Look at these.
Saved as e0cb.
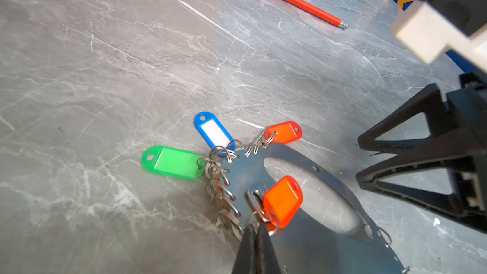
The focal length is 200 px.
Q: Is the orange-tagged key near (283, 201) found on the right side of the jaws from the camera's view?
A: yes
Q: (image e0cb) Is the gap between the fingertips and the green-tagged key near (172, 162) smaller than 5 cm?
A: no
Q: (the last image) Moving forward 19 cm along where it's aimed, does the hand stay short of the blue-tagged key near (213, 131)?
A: no
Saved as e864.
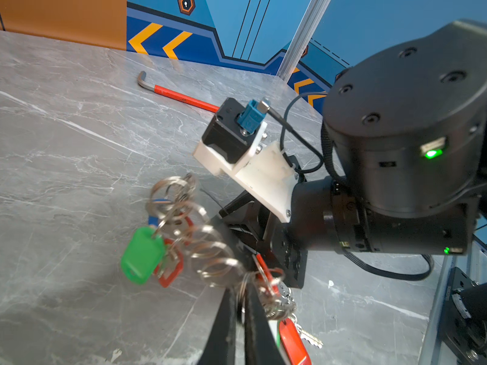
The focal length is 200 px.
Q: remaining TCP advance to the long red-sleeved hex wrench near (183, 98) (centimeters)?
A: 37.4 cm
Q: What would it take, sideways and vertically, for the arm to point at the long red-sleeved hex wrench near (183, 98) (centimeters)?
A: left: 10.9 cm / up: 3.8 cm
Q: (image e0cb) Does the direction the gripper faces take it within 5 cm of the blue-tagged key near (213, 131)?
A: yes
